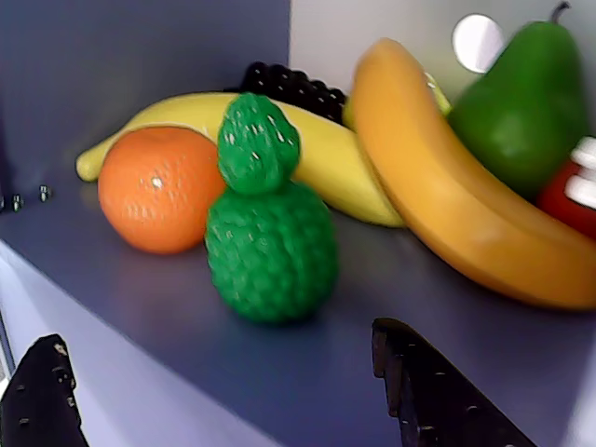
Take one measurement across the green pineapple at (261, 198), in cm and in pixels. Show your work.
True size ≈ 7.1 cm
Edge pixels: (242, 93), (285, 321)
Size in the image = √((285 − 242)² + (321 − 93)²) = 232 px
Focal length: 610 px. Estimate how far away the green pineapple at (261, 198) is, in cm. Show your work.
Depth = focal length × true size / size in the image = 610 × 7.1 / 232 = 18.7 cm
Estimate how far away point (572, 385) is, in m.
0.176
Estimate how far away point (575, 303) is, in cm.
20.1
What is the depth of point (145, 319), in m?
0.200
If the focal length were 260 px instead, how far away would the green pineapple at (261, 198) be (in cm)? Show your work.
Depth = focal length × true size / size in the image = 260 × 7.1 / 232 = 8.0 cm
